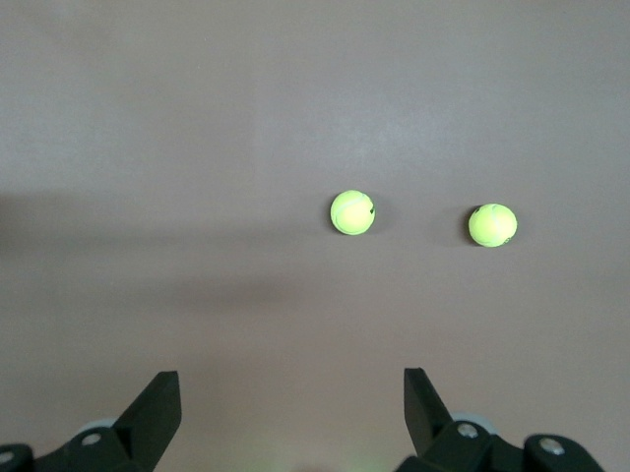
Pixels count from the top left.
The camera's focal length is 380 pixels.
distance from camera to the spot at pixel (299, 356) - 65.2 centimeters
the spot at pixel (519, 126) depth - 59.0 centimeters
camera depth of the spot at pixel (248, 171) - 60.3 centimeters
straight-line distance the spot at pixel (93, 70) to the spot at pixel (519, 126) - 66.5 centimeters
